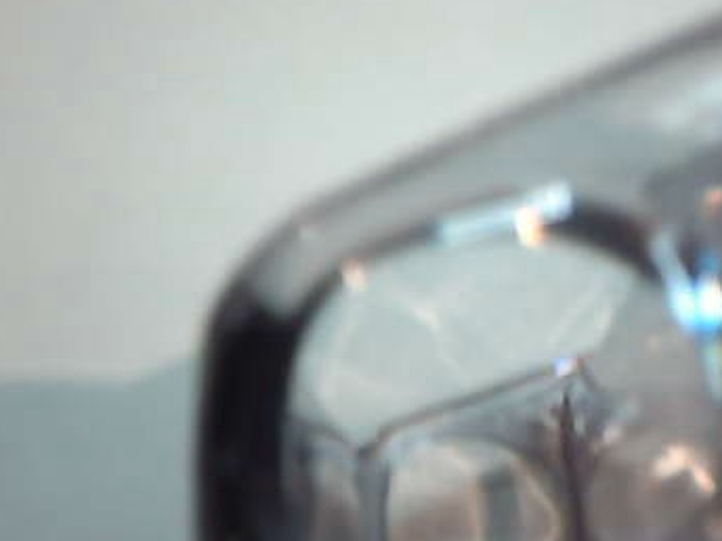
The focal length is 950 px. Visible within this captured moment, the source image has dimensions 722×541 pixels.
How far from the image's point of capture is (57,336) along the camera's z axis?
0.144 meters

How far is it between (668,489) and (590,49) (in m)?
0.073

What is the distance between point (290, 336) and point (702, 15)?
3.53 inches

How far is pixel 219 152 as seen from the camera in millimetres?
154

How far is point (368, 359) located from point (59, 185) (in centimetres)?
5.5

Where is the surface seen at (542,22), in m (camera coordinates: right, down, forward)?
(0.031, -0.043, 0.161)

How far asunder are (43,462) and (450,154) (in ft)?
0.248

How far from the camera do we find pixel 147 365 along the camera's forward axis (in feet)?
0.467

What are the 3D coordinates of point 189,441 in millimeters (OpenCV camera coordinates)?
(-24, 24, 139)

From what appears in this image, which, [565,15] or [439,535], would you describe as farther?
[565,15]

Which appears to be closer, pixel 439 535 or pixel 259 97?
pixel 439 535

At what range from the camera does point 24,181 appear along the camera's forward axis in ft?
0.501

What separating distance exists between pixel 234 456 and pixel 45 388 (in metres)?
0.029

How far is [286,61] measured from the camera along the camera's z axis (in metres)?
0.159

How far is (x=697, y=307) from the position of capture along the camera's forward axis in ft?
0.475

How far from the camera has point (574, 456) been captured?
13.6cm

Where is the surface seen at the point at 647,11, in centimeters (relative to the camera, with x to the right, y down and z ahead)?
(4.9, -4.5, 16.1)

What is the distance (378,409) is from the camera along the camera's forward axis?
139 millimetres

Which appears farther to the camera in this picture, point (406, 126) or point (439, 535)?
point (406, 126)

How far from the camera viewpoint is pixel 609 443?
0.450 ft
